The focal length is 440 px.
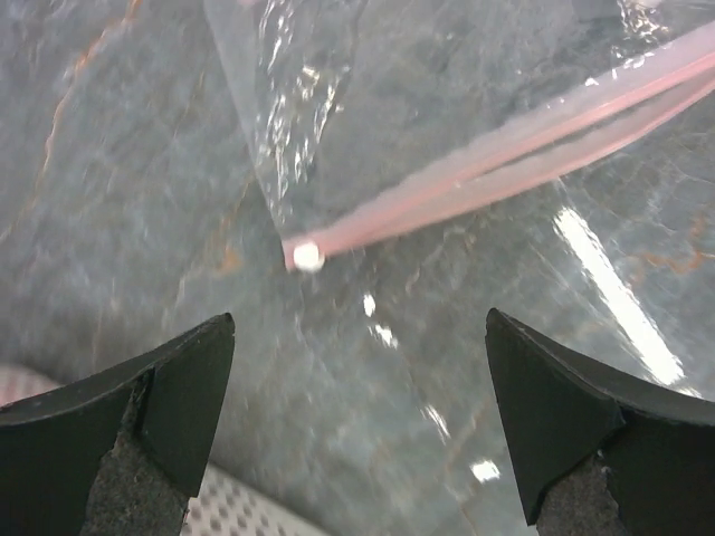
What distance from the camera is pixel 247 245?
0.259 metres

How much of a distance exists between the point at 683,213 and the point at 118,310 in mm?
330

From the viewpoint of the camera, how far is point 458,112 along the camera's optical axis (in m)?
0.236

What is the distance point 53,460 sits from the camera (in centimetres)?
6.3

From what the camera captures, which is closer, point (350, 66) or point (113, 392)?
point (113, 392)

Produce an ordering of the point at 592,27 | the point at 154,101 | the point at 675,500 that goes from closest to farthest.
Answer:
1. the point at 675,500
2. the point at 592,27
3. the point at 154,101

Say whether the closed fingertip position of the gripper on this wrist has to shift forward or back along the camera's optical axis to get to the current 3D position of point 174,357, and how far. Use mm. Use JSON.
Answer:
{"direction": "back", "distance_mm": 46}

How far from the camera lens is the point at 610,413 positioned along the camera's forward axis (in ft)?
0.246

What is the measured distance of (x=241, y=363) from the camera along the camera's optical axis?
0.267 meters

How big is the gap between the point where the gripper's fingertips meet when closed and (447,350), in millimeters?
116

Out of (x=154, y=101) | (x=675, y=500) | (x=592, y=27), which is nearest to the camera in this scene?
(x=675, y=500)

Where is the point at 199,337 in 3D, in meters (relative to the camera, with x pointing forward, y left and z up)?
(0.119, 0.045, -0.019)

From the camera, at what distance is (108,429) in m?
0.076

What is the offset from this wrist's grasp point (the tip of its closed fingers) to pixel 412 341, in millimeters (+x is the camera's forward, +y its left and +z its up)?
(103, -30, -23)

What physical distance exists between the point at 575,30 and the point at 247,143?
7.35 inches

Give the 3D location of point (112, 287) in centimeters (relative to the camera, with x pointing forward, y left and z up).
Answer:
(27.3, 15.8, -1.1)

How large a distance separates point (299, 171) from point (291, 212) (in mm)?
24

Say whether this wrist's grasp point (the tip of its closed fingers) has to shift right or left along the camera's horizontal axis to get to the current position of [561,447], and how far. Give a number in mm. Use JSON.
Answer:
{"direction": "right", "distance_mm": 44}

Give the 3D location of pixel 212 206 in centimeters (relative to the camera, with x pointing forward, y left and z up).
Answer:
(25.9, 8.9, 3.8)

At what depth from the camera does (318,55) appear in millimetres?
242

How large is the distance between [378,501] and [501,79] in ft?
0.833

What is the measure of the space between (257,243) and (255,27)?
0.401ft

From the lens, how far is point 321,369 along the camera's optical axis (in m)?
0.261

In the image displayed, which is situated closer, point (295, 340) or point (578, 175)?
point (578, 175)

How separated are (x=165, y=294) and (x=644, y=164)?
0.281 metres

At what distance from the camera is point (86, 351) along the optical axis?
27.9cm
